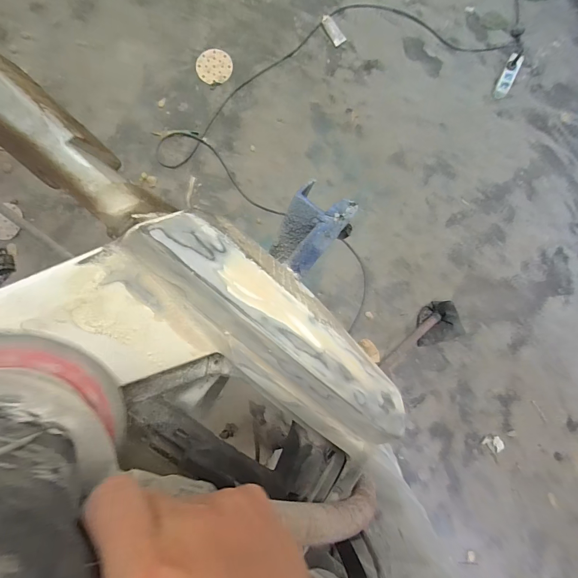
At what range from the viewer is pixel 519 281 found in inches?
52.99

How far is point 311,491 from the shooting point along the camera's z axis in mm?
400

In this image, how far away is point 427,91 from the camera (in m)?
1.364

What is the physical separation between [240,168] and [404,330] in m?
0.900

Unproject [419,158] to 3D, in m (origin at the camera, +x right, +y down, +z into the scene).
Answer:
(0.526, -0.526, 1.327)

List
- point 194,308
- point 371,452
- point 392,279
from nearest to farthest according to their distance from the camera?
point 194,308 < point 371,452 < point 392,279

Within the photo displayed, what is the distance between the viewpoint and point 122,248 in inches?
8.90

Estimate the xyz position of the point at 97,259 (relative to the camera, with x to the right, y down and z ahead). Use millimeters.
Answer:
(-130, -20, 224)

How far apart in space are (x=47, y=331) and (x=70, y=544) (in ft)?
0.496

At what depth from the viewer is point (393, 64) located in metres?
1.352

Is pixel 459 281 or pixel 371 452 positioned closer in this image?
pixel 371 452

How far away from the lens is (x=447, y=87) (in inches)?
54.62

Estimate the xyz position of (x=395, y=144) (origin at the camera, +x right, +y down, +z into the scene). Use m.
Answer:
(0.432, -0.590, 1.346)

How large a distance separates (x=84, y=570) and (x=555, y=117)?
195.1 centimetres

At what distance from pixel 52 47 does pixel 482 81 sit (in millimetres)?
1802

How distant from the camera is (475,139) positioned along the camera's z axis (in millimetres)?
1362

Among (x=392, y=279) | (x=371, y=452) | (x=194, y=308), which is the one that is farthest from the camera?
(x=392, y=279)

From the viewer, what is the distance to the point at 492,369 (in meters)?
1.326

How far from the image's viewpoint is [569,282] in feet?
4.396

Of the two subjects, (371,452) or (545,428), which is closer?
(371,452)

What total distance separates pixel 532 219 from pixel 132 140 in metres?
1.645

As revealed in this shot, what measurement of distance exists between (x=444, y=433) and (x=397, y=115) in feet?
4.202
